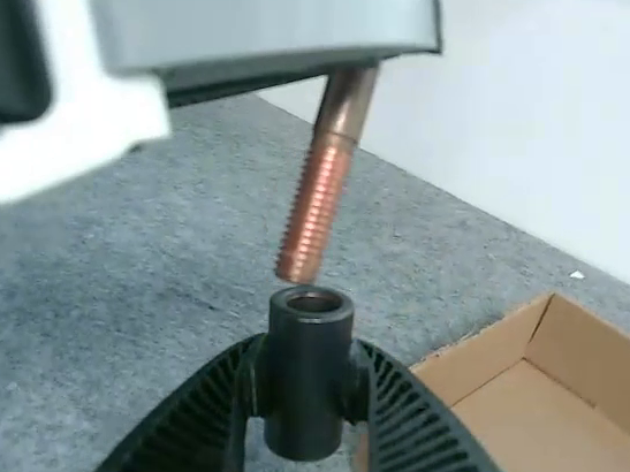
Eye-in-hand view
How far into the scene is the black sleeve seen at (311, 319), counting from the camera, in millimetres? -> 111 millimetres.
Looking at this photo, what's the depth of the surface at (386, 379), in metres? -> 0.110 metres.
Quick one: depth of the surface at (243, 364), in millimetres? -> 113 millimetres.
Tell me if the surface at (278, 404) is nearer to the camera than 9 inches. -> Yes.
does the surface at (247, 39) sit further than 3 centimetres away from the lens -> Yes.
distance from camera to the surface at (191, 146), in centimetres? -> 53.6 centimetres.
